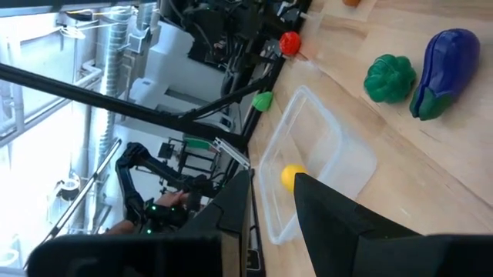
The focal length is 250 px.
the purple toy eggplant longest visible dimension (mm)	71
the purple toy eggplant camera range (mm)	194
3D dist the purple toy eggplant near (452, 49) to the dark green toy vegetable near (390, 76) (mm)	54
